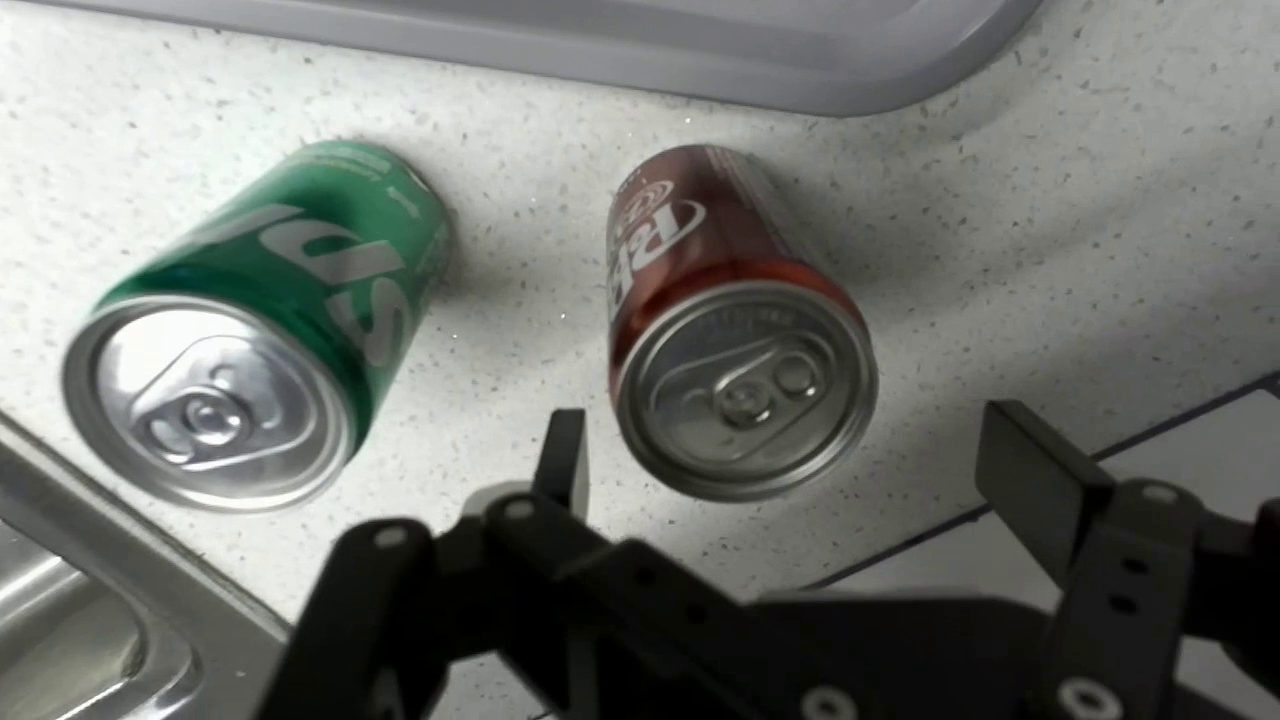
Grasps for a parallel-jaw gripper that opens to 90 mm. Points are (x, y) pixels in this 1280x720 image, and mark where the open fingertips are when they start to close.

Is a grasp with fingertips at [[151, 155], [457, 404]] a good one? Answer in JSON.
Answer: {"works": true}

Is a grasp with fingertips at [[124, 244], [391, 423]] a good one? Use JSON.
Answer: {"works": true}

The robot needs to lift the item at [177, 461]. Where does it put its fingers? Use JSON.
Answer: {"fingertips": [[103, 227], [411, 430]]}

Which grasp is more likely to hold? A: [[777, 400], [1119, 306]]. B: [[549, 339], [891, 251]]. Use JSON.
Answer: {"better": "B", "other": "finger_hits_object"}

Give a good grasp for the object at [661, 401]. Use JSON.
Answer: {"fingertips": [[575, 378], [885, 282]]}

